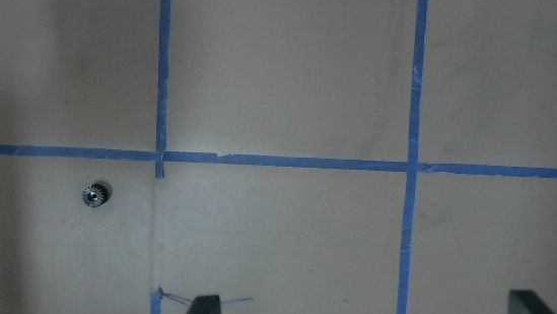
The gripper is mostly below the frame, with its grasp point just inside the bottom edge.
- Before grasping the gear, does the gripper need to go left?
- yes
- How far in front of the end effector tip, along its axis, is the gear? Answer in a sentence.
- The forward offset of the gear from the gripper's fingertips along the gripper's axis is 292mm.
